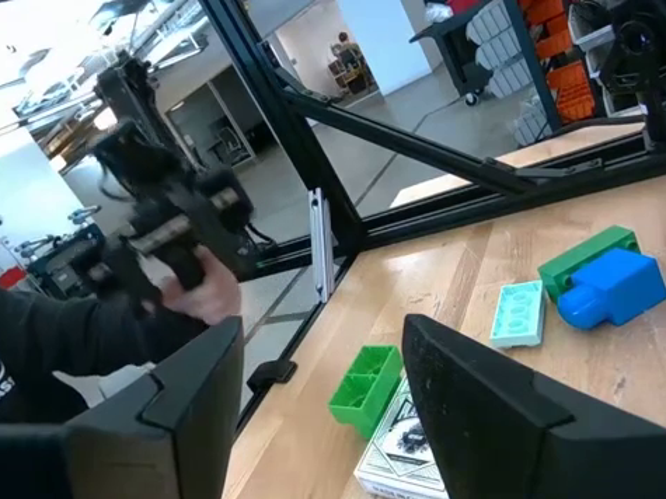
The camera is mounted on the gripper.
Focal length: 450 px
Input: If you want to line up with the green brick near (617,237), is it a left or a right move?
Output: Right.
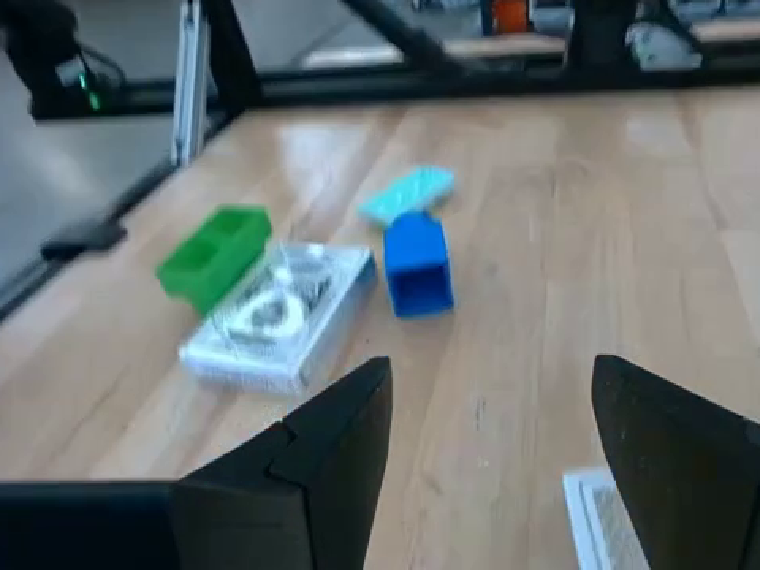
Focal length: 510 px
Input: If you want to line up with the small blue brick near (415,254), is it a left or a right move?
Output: Left.
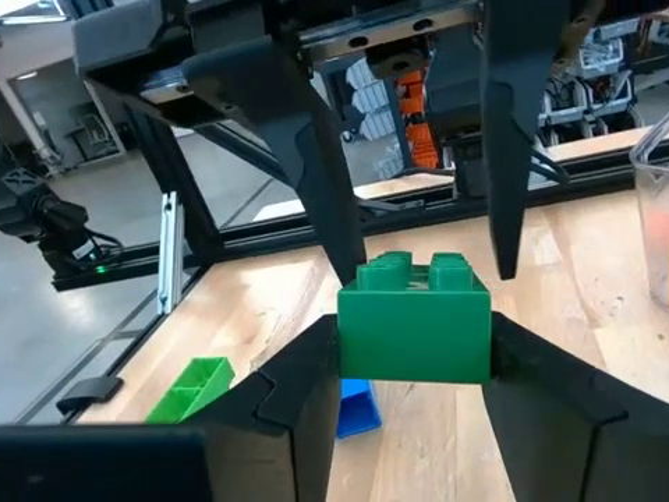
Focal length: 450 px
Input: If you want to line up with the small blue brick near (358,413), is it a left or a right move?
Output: Left.
